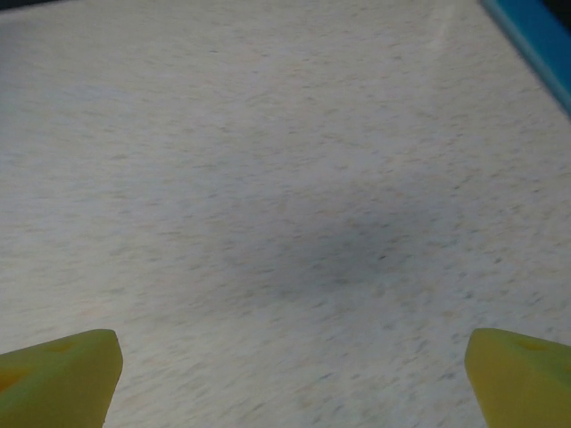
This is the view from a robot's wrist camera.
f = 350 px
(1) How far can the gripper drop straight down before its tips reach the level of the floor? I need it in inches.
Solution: 5.7 inches.
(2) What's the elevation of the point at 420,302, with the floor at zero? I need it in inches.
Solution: 0.0 inches.
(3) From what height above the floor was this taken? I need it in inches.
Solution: 9.5 inches.
